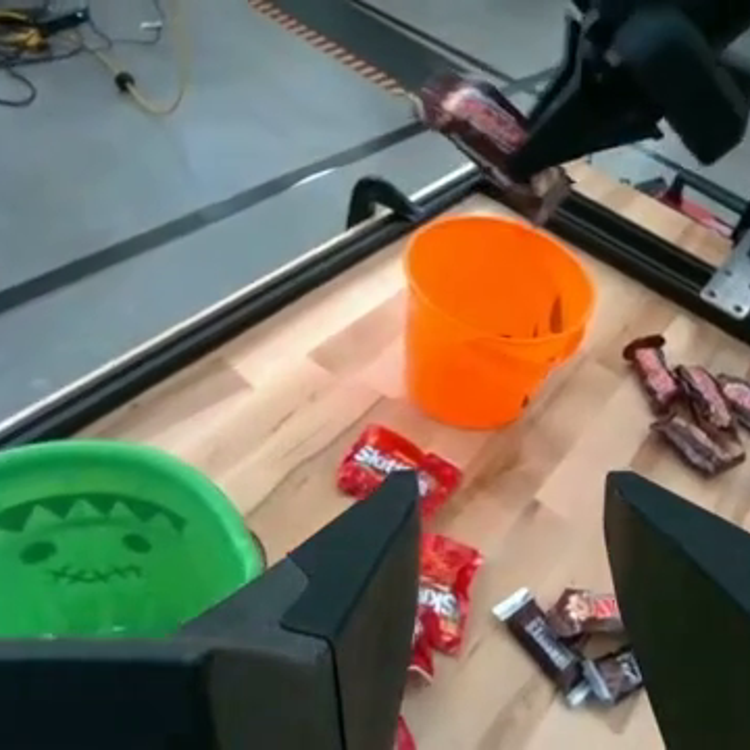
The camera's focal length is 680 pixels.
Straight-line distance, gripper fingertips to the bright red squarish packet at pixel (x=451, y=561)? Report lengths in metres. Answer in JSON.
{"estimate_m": 0.357}
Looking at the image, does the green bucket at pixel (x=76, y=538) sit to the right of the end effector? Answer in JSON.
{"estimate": false}
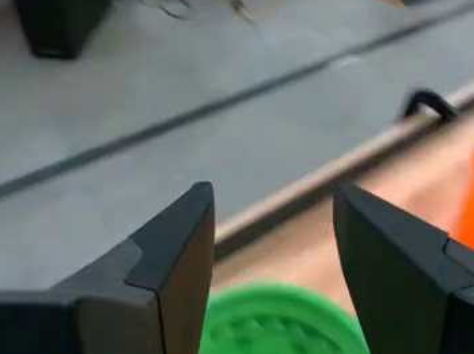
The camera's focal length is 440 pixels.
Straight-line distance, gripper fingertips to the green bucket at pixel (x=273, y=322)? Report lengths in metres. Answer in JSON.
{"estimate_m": 0.269}
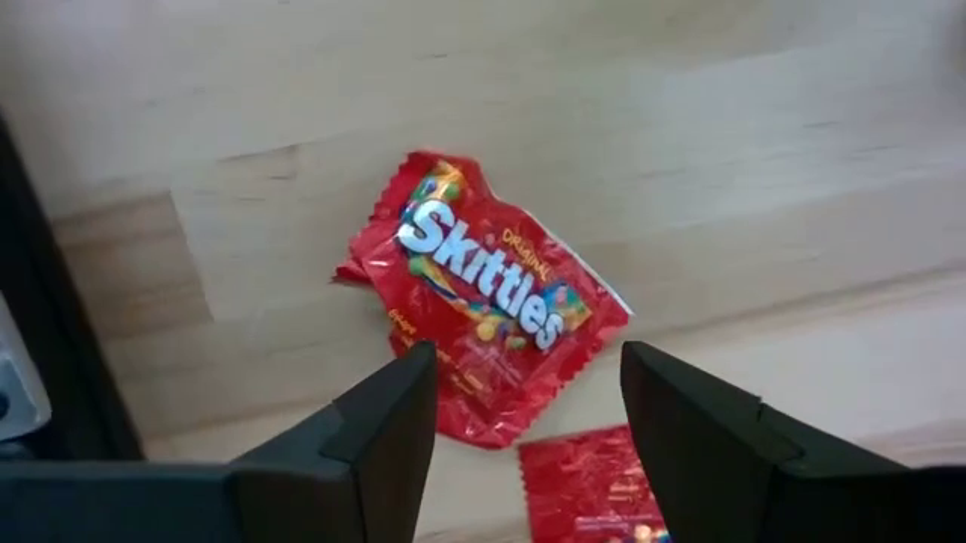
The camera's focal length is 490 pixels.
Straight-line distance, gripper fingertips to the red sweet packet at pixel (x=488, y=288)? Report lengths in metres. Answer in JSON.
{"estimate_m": 0.027}
